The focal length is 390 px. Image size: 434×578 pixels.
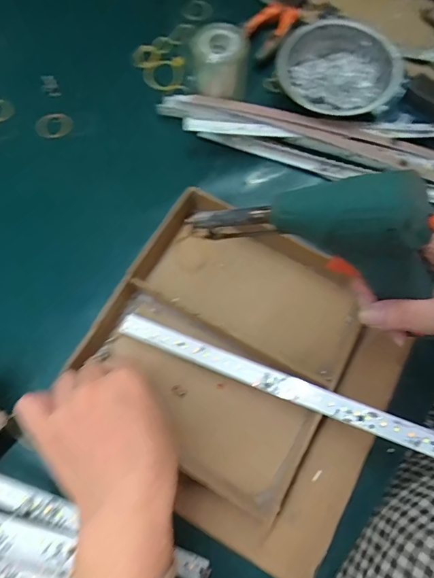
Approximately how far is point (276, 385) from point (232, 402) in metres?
0.045

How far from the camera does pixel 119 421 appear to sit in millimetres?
248

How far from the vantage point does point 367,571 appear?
0.274 metres

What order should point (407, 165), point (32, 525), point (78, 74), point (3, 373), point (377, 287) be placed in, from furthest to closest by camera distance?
point (78, 74)
point (407, 165)
point (3, 373)
point (32, 525)
point (377, 287)

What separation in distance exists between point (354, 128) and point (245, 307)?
230mm

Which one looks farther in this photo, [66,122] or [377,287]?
[66,122]

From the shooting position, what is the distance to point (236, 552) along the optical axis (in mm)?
311

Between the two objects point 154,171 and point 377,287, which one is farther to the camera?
point 154,171

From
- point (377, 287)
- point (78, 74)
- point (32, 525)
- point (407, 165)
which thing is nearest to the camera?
point (377, 287)

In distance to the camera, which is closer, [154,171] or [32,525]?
[32,525]

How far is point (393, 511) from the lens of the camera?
0.946ft

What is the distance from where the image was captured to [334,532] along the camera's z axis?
0.322 m

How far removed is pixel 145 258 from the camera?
35.8cm

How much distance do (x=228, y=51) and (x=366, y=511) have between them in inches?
17.36

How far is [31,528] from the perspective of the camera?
297 millimetres

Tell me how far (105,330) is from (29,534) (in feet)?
0.534

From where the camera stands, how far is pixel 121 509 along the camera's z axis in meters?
0.231

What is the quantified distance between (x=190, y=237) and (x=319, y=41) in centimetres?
26.2

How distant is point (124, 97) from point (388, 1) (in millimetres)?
332

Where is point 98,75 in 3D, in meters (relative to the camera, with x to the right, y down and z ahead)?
(-0.136, -0.247, 0.451)

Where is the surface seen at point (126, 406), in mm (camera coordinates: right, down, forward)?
(-59, 76, 252)

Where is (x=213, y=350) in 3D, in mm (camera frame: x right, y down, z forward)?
(-3, 54, 344)

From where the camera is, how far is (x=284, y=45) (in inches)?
16.59
